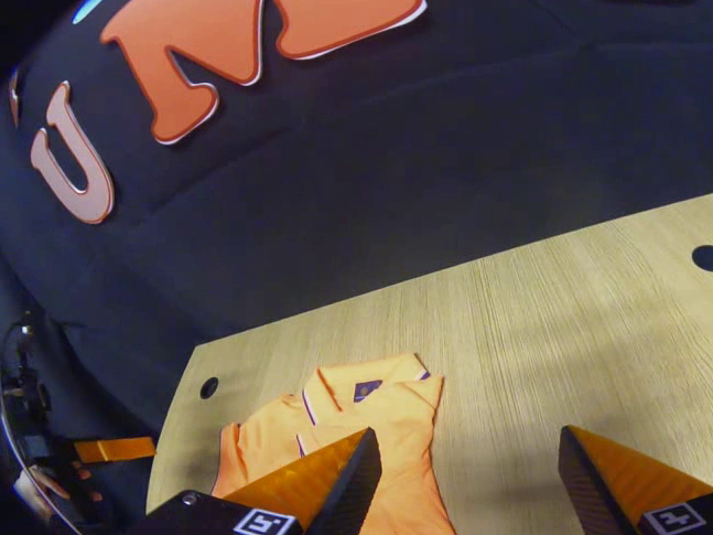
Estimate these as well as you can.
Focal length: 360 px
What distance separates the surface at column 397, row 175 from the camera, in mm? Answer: roughly 415 millimeters
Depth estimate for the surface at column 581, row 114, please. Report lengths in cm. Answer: roughly 30 centimeters
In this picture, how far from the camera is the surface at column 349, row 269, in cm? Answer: roughly 55 centimeters
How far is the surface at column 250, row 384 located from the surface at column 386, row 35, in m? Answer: roughly 0.58 meters
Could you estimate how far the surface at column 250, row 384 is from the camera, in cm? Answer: roughly 56 centimeters
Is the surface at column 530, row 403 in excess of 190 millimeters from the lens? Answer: yes
